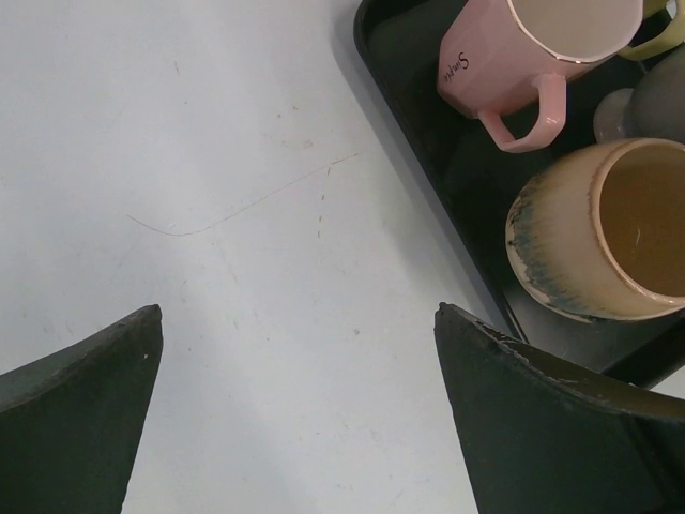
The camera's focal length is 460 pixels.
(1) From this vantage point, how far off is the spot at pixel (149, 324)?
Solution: 13.1 cm
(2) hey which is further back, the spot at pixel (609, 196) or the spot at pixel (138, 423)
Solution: the spot at pixel (609, 196)
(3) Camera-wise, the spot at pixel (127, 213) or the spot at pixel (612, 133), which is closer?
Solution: the spot at pixel (127, 213)
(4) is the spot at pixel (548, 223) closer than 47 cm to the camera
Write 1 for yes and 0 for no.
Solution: 1
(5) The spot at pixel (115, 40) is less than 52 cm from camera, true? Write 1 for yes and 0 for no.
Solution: 1
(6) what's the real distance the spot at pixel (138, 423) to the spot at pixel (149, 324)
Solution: 2.7 cm
